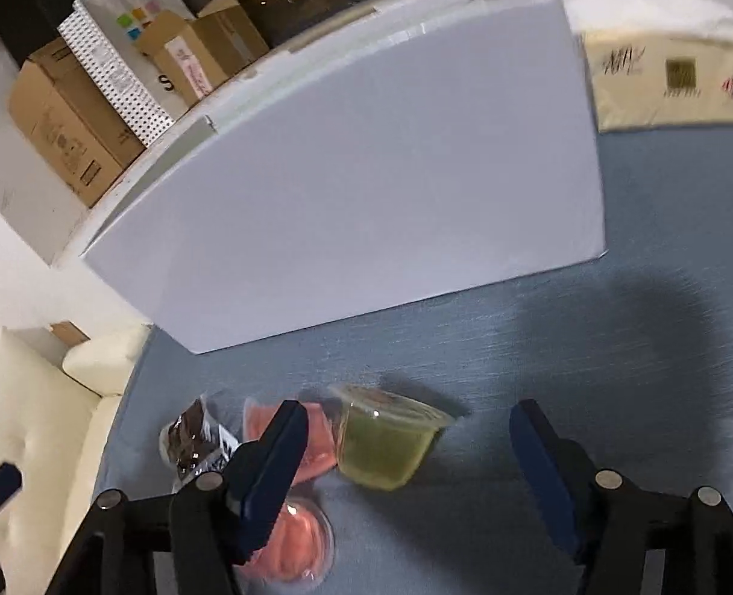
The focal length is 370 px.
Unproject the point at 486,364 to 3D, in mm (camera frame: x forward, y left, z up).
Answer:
(146, -49, -28)

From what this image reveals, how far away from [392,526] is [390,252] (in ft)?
0.373

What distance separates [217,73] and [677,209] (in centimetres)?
74.2

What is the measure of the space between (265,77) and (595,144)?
28.9 cm

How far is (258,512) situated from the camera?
2.86 inches

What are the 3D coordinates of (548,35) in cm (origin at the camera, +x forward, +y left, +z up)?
(8.0, -5.1, 7.9)

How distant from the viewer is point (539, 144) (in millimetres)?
110

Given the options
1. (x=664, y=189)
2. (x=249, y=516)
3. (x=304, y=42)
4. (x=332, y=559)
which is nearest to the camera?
(x=249, y=516)

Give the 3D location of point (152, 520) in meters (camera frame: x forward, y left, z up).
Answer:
(0.066, 0.053, -0.052)

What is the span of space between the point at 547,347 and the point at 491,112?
0.304ft

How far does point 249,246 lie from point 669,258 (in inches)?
7.66

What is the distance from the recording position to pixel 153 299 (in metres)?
0.211

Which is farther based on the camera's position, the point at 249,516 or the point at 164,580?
the point at 164,580

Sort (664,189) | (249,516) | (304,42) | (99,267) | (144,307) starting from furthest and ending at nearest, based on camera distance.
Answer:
(304,42) > (144,307) > (99,267) > (664,189) > (249,516)

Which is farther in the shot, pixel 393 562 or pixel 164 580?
pixel 164 580

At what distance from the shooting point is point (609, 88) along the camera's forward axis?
16.9cm

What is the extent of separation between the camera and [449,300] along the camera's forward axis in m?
0.177

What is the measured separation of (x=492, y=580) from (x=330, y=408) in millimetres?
108

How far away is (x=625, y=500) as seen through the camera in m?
0.057

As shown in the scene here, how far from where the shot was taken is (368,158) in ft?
0.409

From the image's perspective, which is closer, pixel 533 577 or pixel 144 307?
pixel 533 577

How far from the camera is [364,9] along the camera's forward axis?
9.52 inches

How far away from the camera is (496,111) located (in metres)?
0.104
